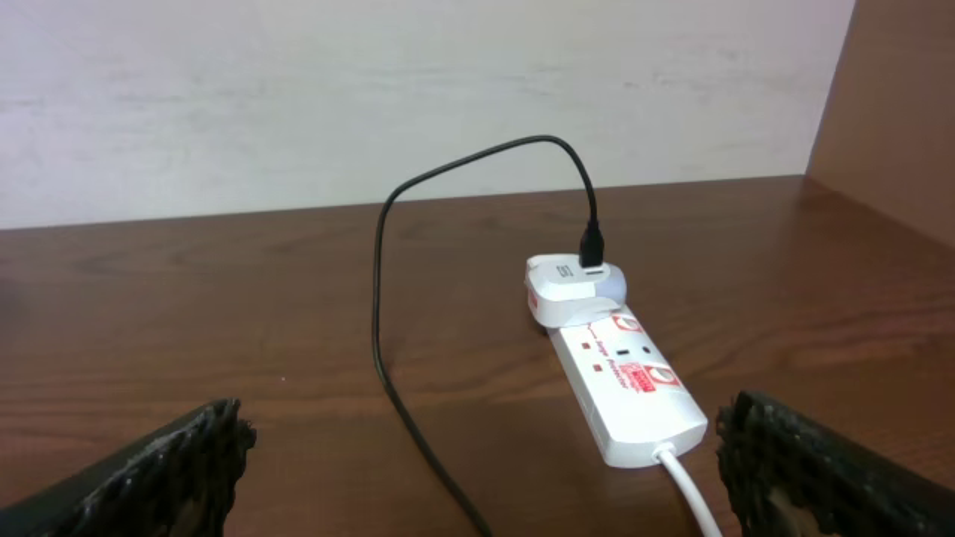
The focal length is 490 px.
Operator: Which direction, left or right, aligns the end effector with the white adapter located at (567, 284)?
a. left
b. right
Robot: b. right
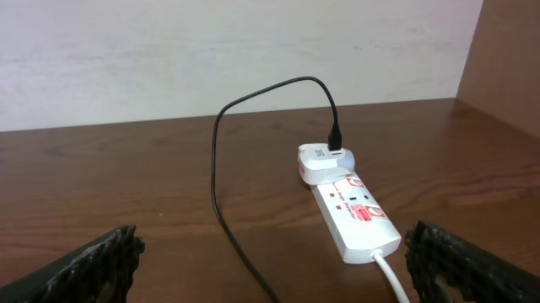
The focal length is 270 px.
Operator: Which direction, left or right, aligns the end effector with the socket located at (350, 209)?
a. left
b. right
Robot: b. right
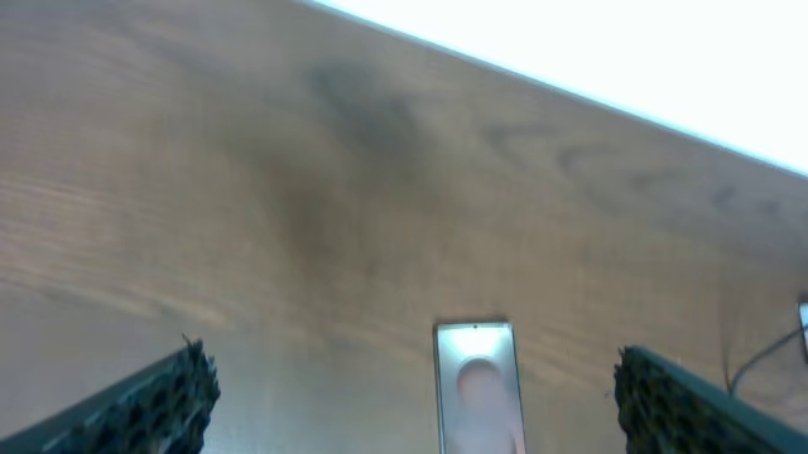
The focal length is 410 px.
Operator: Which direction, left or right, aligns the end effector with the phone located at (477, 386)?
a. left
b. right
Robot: b. right
